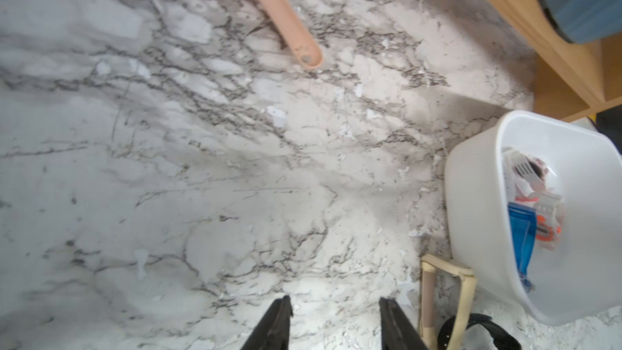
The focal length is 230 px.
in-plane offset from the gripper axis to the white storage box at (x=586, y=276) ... 28.7cm right, then 12.4cm down
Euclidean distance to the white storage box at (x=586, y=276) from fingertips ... 33.7cm
